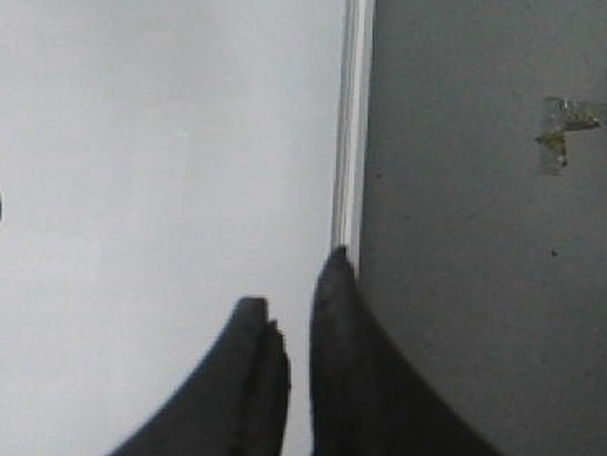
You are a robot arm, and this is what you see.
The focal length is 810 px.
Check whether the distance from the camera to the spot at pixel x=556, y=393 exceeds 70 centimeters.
Yes.

